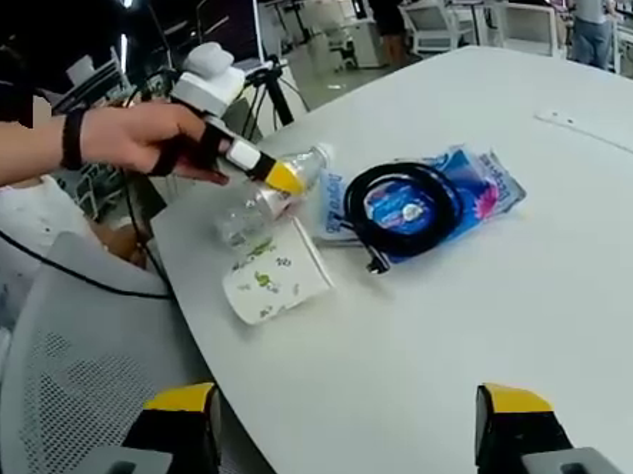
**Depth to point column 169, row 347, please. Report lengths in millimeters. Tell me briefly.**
The depth of point column 169, row 347 is 268 mm.

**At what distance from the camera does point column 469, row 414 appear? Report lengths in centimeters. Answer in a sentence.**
Measured from the camera, point column 469, row 414 is 14.8 cm away.

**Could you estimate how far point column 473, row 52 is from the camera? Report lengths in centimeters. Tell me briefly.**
Point column 473, row 52 is at a depth of 77.7 cm.

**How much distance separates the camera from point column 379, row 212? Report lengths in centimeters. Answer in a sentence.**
Point column 379, row 212 appears at a camera distance of 27.3 cm.

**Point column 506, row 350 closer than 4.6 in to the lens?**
no

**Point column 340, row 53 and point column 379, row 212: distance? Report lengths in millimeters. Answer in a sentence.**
The vector from point column 340, row 53 to point column 379, row 212 has a length of 4758 mm.

